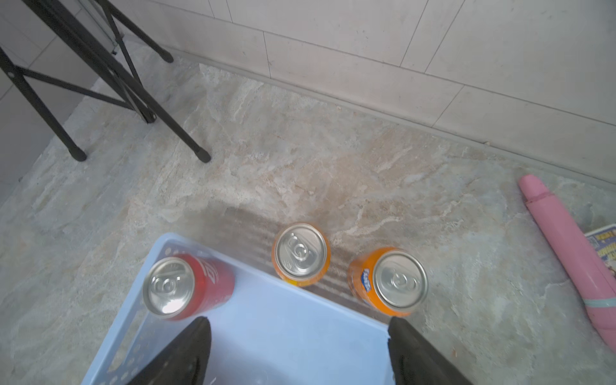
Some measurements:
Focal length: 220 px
side shift to align with the red aluminium can at <189, 284>: 11 centimetres left
the orange aluminium can at <386, 276> left/right of gripper: Right
distance from camera to the red aluminium can at <189, 284>: 22 centimetres
